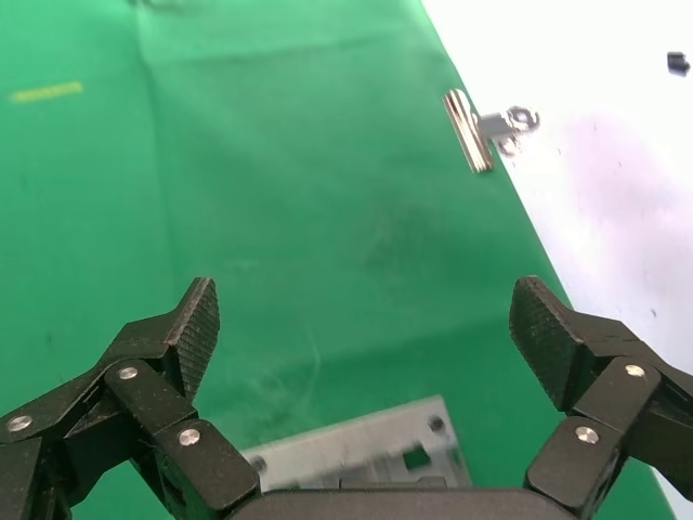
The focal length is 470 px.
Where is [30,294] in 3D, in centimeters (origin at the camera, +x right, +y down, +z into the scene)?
(-18.2, 2.0, 26.7)

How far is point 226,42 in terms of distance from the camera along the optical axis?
0.360 metres

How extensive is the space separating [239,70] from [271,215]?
12.7 centimetres

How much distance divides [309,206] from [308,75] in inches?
4.49

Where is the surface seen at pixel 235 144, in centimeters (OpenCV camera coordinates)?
(-7.5, -7.8, 31.7)

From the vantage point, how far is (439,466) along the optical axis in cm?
23.4

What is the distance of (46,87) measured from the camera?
1.088 ft

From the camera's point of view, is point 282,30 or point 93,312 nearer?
point 93,312

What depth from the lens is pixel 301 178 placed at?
0.309 m

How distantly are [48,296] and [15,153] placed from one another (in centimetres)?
11.0

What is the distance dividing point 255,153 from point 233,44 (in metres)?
0.106

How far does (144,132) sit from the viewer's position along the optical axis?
31.9 centimetres

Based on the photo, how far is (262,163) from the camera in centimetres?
31.2

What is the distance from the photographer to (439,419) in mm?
245

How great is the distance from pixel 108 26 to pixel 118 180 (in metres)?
0.146

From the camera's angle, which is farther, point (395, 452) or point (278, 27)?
point (278, 27)

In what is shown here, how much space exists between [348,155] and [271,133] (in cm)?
5.5

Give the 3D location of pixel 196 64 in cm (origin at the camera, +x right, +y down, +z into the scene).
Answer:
(-11.1, -14.5, 34.8)

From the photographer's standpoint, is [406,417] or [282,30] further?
[282,30]

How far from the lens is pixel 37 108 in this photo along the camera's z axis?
12.70 inches

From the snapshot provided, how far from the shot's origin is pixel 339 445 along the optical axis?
23.6 centimetres
